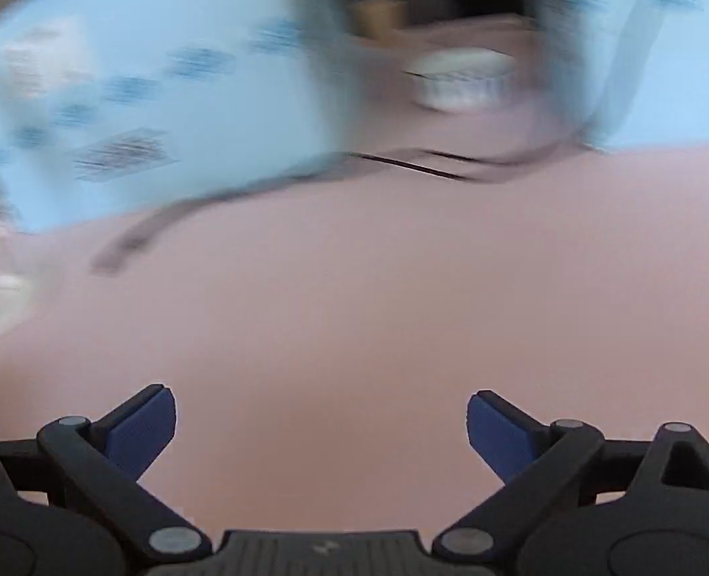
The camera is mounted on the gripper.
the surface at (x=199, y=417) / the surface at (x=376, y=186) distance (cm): 25.2
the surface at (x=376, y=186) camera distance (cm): 42.9
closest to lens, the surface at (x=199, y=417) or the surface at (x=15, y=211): surface at (x=199, y=417)
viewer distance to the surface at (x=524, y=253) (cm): 31.7
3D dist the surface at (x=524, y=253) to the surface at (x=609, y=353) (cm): 9.9
